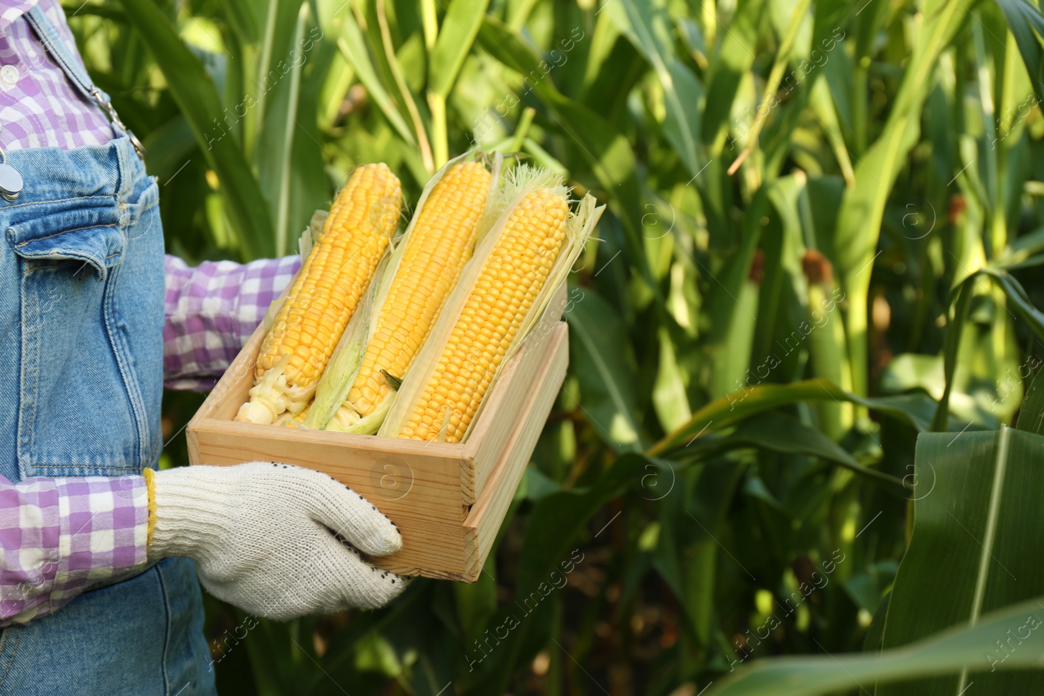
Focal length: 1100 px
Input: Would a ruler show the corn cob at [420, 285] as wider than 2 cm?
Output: yep
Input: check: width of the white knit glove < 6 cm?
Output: nope
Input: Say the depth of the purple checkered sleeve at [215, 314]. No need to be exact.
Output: around 87 cm
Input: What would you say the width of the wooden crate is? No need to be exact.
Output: around 21 cm
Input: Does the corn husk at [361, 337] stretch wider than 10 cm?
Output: nope
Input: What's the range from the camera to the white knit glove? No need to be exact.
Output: around 71 cm
